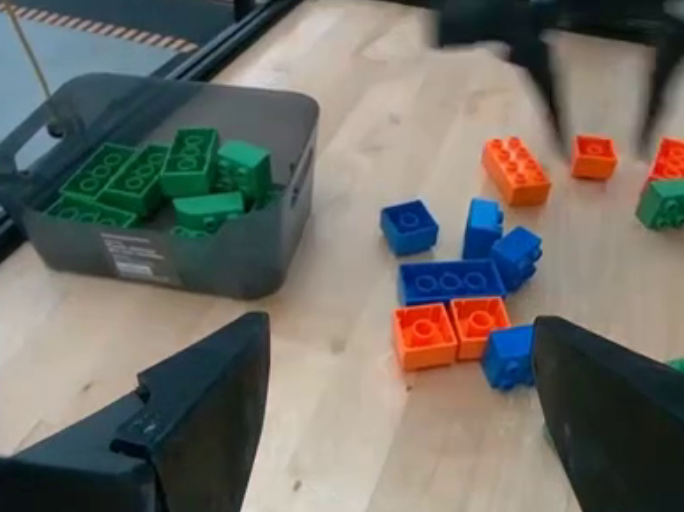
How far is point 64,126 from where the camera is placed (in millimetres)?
428

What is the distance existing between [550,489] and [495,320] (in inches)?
3.92

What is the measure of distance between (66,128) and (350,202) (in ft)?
0.730

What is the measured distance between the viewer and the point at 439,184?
473 mm

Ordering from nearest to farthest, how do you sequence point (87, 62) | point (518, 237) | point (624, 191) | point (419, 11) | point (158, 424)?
point (158, 424)
point (518, 237)
point (624, 191)
point (419, 11)
point (87, 62)

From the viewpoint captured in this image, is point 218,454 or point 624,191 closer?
point 218,454

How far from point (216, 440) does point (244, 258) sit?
0.285 m

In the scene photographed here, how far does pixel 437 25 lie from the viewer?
0.319m

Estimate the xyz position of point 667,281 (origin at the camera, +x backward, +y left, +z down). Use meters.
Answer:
(-0.396, -0.228, 0.018)

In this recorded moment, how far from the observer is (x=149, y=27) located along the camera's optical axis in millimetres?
2487

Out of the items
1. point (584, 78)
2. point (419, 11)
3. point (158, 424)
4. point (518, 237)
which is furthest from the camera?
point (419, 11)

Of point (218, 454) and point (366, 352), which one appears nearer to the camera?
point (218, 454)

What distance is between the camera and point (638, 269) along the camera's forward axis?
1.330 feet

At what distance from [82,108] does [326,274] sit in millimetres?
229

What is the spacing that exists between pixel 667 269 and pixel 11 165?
457 millimetres

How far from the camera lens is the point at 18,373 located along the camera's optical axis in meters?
0.343

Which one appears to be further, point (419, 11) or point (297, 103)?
point (419, 11)

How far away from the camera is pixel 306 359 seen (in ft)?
1.157

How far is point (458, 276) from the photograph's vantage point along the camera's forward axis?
373 millimetres

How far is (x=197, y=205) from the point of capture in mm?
390

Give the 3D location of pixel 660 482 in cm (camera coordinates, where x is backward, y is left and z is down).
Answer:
(-7.1, -4.0, 2.8)

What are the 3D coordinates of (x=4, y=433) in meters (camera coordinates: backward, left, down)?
(-0.316, 0.186, 0.098)

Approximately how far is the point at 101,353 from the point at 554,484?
27.1 cm
